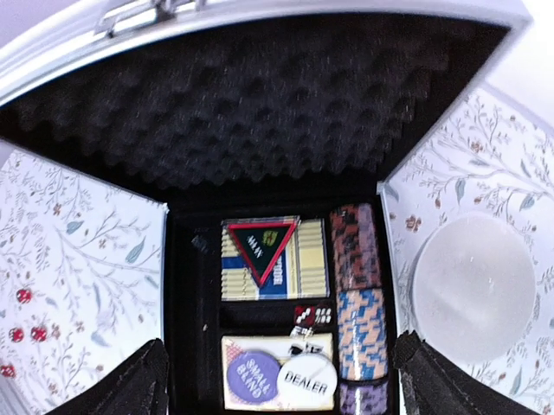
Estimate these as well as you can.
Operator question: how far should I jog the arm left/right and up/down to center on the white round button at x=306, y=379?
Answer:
2.1 cm right and 12.2 cm down, then it's aligned.
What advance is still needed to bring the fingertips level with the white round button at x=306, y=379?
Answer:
It's 6.4 cm.
